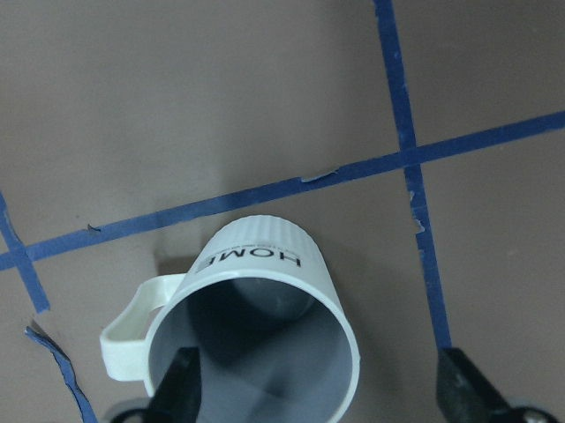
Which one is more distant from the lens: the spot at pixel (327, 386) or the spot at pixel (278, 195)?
the spot at pixel (278, 195)
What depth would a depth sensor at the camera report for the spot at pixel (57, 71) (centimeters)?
~21.9 cm
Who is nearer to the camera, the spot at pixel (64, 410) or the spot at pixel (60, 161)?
the spot at pixel (60, 161)
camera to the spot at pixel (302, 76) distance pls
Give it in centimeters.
~22.2 cm
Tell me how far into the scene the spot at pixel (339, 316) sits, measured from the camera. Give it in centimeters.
~15.3 cm
